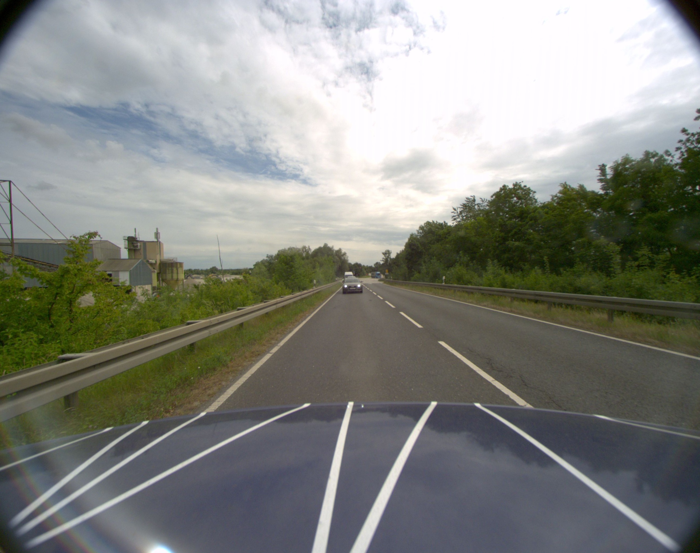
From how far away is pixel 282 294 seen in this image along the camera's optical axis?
17394 millimetres

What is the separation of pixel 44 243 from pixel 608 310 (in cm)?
9563

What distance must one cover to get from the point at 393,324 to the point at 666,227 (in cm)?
1634

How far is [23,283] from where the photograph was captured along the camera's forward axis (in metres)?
3.47

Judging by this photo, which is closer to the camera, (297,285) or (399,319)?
(399,319)

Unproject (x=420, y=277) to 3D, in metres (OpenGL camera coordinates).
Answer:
(8.40, 0.22, -29.97)

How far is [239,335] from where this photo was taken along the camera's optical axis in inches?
246

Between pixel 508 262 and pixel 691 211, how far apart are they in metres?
11.7

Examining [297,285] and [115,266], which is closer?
[297,285]

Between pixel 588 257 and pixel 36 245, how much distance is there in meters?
96.7

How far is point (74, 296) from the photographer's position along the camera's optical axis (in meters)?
4.26

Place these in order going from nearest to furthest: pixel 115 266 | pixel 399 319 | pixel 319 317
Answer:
1. pixel 399 319
2. pixel 319 317
3. pixel 115 266

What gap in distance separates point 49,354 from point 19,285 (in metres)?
1.22

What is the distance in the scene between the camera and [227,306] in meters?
9.49

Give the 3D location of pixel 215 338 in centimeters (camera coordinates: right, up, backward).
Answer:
(-257, -112, -464)

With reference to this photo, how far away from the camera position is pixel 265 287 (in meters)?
14.6

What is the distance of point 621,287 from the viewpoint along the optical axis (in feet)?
26.6

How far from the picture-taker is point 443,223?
46243 millimetres

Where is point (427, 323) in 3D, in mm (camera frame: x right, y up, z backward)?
(2529, -1472, -8167)

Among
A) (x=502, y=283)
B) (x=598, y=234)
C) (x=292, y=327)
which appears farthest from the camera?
(x=598, y=234)

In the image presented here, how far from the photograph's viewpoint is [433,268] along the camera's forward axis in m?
29.1

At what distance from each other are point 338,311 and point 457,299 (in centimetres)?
720

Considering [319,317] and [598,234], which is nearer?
[319,317]
